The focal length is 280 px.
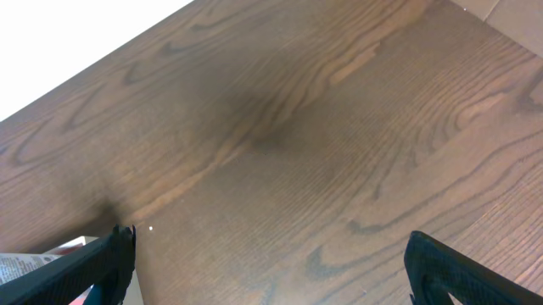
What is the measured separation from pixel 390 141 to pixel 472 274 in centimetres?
37.3

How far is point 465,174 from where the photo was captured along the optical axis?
0.38 meters

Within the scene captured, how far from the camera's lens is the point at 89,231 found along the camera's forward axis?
0.42m

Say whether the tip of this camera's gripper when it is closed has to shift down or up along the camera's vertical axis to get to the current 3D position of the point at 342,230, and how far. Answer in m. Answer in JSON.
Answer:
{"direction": "down", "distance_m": 0.073}

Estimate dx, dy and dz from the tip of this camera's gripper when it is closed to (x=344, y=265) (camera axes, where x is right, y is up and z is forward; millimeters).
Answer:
(99, -115, 265)

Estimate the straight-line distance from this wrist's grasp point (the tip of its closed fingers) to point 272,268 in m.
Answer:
0.30

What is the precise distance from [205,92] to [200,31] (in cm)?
14.4

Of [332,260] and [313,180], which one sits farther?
[313,180]

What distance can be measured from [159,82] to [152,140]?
0.382 feet

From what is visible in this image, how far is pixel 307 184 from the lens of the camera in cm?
40.4

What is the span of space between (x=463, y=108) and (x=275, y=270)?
0.37m

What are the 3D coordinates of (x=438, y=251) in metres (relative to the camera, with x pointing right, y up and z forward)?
(0.048, -0.029, 0.078)

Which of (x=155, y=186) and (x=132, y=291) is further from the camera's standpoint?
(x=155, y=186)

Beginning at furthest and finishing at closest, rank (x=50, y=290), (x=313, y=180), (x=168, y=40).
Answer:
(x=168, y=40), (x=313, y=180), (x=50, y=290)

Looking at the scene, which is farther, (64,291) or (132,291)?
(132,291)

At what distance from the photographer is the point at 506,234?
34.8 cm

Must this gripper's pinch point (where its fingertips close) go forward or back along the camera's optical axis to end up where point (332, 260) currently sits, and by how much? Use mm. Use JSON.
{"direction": "forward", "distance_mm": 269}

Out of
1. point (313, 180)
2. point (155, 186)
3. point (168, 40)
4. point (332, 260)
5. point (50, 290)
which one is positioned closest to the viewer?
point (50, 290)

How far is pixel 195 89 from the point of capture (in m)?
0.49

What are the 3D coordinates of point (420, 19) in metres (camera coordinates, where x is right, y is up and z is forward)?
(0.269, 0.235, 0.484)

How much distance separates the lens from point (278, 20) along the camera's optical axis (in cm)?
52.4

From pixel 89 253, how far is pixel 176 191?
1.202 ft

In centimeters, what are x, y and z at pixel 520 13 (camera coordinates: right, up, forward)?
(38.8, 21.2, 42.2)

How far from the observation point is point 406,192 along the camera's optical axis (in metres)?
0.38

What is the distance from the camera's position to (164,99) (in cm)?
49.0

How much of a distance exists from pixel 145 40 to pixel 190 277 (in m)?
0.46

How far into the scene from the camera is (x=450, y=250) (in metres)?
0.08
